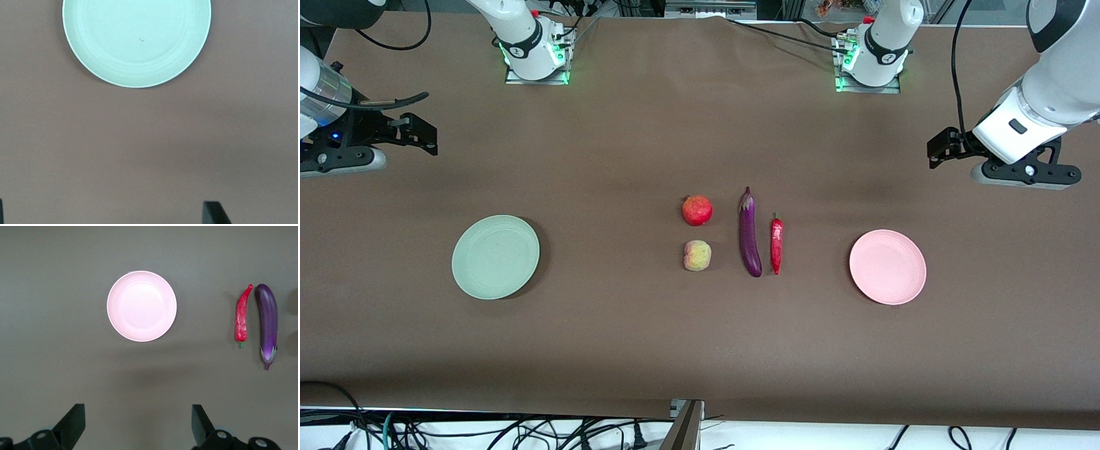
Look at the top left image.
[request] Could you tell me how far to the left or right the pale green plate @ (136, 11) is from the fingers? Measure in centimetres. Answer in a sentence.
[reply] Measured sideways from the fingers, the position of the pale green plate @ (136, 11) is 2.7 centimetres to the right.
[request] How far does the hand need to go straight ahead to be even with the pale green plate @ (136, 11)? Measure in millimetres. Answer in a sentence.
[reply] Along where the gripper points, the separation between its tips and the pale green plate @ (136, 11) is 387 millimetres.
